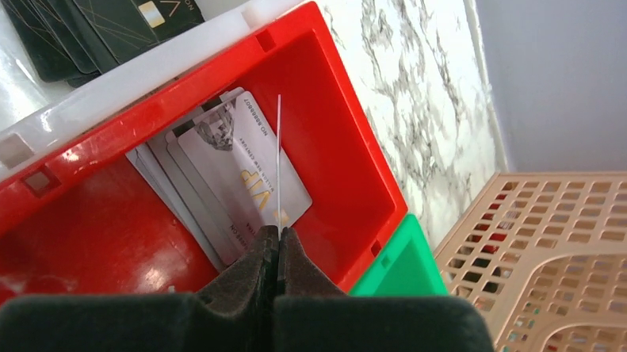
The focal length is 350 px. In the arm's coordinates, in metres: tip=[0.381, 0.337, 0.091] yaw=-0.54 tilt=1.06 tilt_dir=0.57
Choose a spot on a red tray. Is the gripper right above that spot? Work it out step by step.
Red tray: pixel (82, 235)
Where the gripper would land: (220, 225)
Error right in the picture ~ -0.067 m
Error up in the picture ~ -0.002 m
Picture right, in the arm's axes = (cos(yaw), sin(yaw)) = (cos(-0.54), sin(-0.54)) = (0.858, -0.514)
Picture up, in the arm's axes = (-sin(yaw), cos(yaw)) = (0.514, 0.858)
Move = error right * picture right + error up * picture up = -0.067 * (0.858, -0.514) + (-0.002) * (0.514, 0.858) = (-0.059, 0.033) m
Goal = tip + move = (0.381, 0.337) + (-0.059, 0.033) = (0.322, 0.370) m
Length of the move = sqrt((-0.059)**2 + 0.033**2) = 0.068 m
Lined up (within 0.02 m)? 0.068 >= 0.02, so no
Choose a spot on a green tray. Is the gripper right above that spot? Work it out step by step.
Green tray: pixel (401, 274)
Where the gripper would land: (220, 225)
Error right in the picture ~ 0.102 m
Error up in the picture ~ -0.034 m
Picture right, in the arm's axes = (cos(yaw), sin(yaw)) = (cos(-0.54), sin(-0.54)) = (0.858, -0.514)
Picture up, in the arm's axes = (-sin(yaw), cos(yaw)) = (0.514, 0.858)
Move = error right * picture right + error up * picture up = 0.102 * (0.858, -0.514) + (-0.034) * (0.514, 0.858) = (0.070, -0.082) m
Goal = tip + move = (0.381, 0.337) + (0.070, -0.082) = (0.451, 0.255) m
Length of the move = sqrt(0.070**2 + (-0.082)**2) = 0.108 m
Lined up (within 0.02 m)? 0.108 >= 0.02, so no
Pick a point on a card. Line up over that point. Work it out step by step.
Card: pixel (47, 13)
Where the gripper would land: (220, 225)
Error right in the picture ~ -0.082 m
Error up in the picture ~ 0.096 m
Picture right, in the arm's axes = (cos(yaw), sin(yaw)) = (cos(-0.54), sin(-0.54)) = (0.858, -0.514)
Picture up, in the arm's axes = (-sin(yaw), cos(yaw)) = (0.514, 0.858)
Move = error right * picture right + error up * picture up = -0.082 * (0.858, -0.514) + 0.096 * (0.514, 0.858) = (-0.021, 0.125) m
Goal = tip + move = (0.381, 0.337) + (-0.021, 0.125) = (0.360, 0.462) m
Length of the move = sqrt((-0.021)**2 + 0.125**2) = 0.127 m
Lined up to begin with (within 0.02 m)? 0.127 >= 0.02, so no
